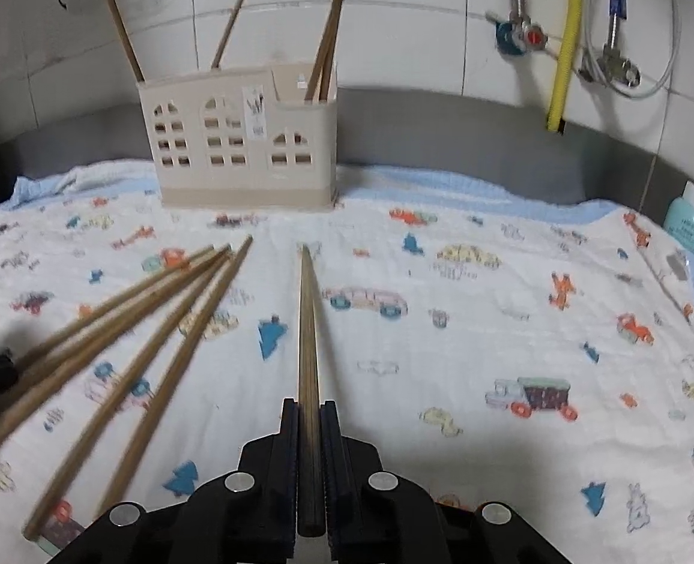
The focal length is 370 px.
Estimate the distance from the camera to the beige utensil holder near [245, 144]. Approximately 0.317 m
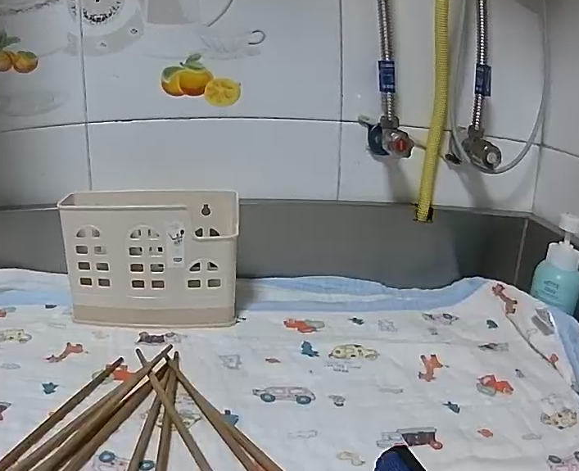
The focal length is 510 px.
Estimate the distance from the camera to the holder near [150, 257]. Approximately 0.524 m
